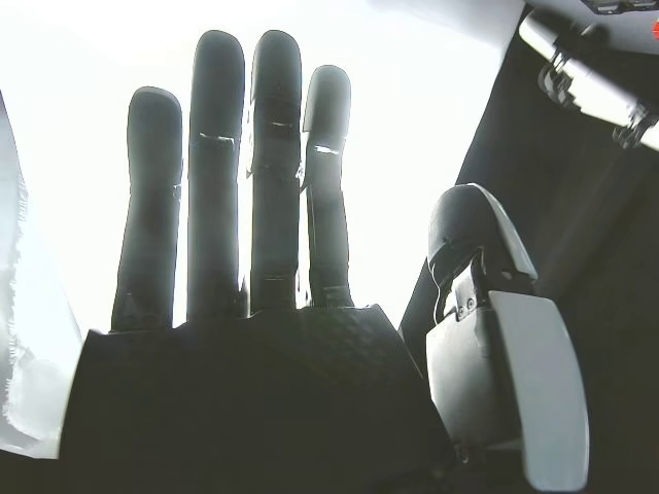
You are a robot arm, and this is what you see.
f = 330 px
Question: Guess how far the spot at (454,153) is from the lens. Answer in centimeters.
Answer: ~51.4 centimeters

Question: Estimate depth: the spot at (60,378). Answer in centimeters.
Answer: ~38.1 centimeters

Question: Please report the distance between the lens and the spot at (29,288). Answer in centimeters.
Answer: ~33.2 centimeters

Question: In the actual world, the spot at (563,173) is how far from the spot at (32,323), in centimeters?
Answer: ~80.2 centimeters

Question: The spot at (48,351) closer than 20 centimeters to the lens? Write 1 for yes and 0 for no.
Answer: 0

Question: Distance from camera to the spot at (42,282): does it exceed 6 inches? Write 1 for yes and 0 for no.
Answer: 1

